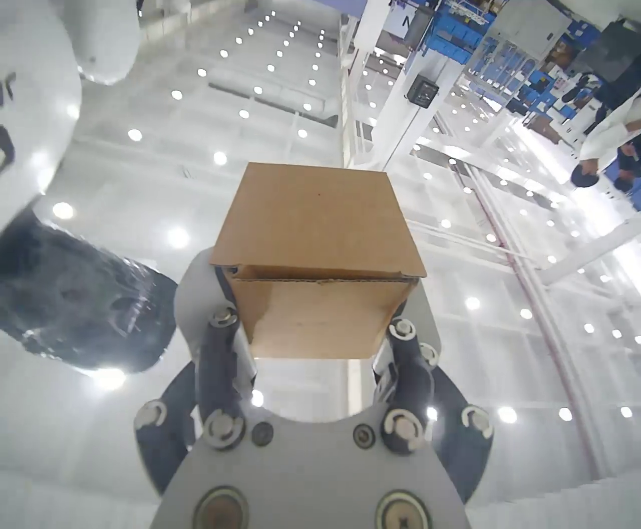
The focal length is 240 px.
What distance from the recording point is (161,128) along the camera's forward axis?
7921 mm

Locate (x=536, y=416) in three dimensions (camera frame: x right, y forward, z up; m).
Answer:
(5.847, 5.730, -3.896)

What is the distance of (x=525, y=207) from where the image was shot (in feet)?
27.595

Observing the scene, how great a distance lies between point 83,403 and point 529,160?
13.622 meters

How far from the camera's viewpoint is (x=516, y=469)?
5061 mm

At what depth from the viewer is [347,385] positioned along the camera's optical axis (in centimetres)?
551.0

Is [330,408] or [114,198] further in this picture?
[114,198]

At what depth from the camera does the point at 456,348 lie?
6.240 metres

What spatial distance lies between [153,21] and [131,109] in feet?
12.136

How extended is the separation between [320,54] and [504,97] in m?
9.238

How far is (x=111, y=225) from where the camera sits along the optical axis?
20.292 feet

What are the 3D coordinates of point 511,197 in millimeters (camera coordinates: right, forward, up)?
(7373, 8509, 2593)

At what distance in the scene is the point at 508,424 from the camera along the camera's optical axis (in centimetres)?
552.1

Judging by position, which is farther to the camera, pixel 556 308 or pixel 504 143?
pixel 504 143

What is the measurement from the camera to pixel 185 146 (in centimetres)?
812.5

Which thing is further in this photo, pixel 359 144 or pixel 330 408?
pixel 359 144

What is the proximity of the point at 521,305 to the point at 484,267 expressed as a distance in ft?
5.387

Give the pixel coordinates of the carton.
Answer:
[316,236]
